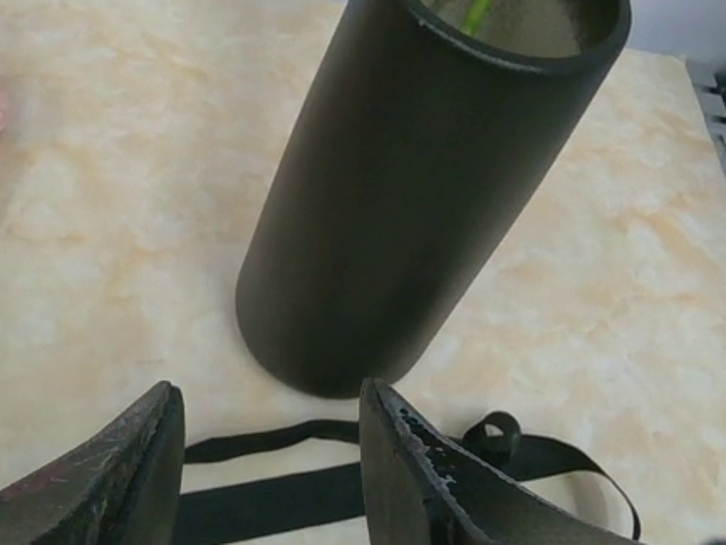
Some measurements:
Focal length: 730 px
the surface at (101, 334) z distance from camera - 33.7 centimeters
the surface at (305, 267) z distance from camera - 27.3 centimeters
the surface at (12, 502) z distance from camera - 8.0 centimeters
the surface at (376, 69) z distance from camera - 19.9 centimeters
the surface at (223, 368) z distance from camera - 34.7 centimeters
the surface at (483, 250) z distance from camera - 26.2 centimeters
